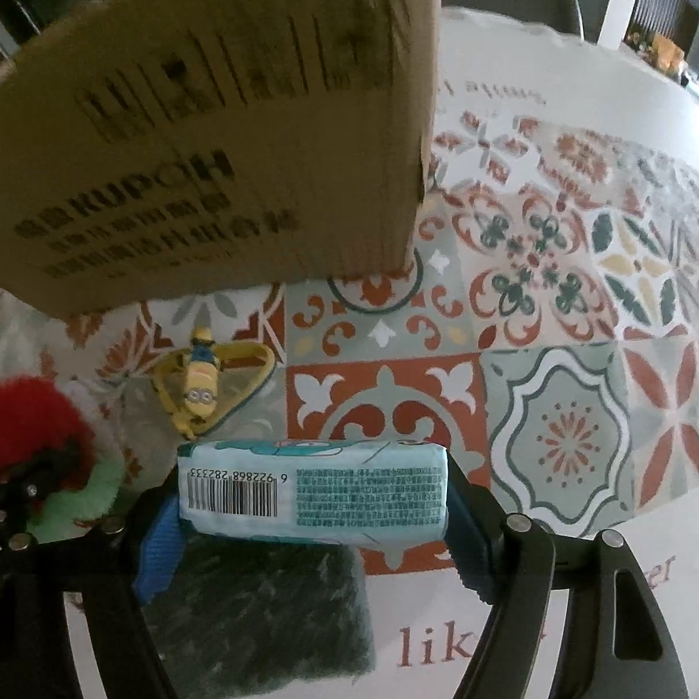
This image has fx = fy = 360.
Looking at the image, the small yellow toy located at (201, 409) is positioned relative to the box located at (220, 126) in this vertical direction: down.
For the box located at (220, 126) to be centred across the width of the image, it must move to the right.
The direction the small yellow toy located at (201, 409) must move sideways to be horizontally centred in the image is right.
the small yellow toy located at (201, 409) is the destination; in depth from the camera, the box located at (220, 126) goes farther
